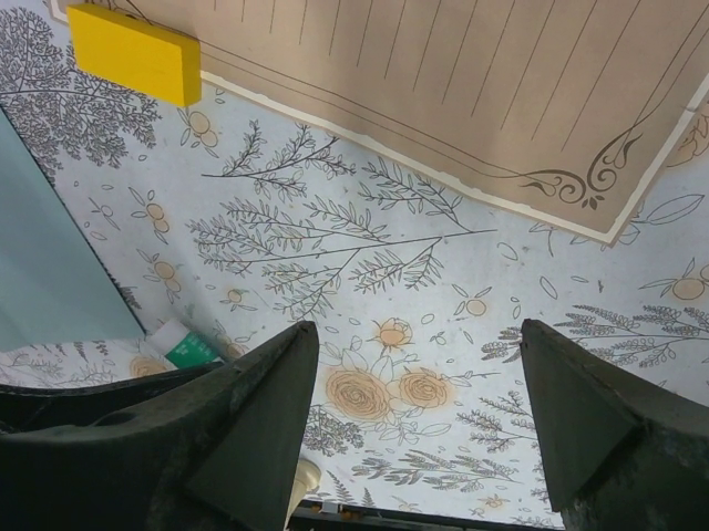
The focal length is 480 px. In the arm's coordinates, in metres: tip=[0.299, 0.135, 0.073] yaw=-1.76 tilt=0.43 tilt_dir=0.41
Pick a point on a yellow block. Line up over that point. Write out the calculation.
Yellow block: at (131, 52)
Spot straight below the gripper: (460, 234)
Error right in the image ≈ -0.131 m
Error up in the image ≈ 0.073 m
Image right, in the arm's axes = (cos(yaw), sin(yaw)) = (cos(-1.76), sin(-1.76)) = (-0.188, -0.982)
Image up, in the arm's axes = (-sin(yaw), cos(yaw)) = (0.982, -0.188)
Move = error right · image right + error up · image up = -0.131 · (-0.188, -0.982) + 0.073 · (0.982, -0.188) = (0.096, 0.115) m
Goal = tip + move = (0.299, 0.135) + (0.096, 0.115) = (0.395, 0.250) m
Length of the move = √(0.096² + 0.115²) = 0.150 m
Lined up already (within 0.02 m)? 0.150 ≥ 0.02, so no
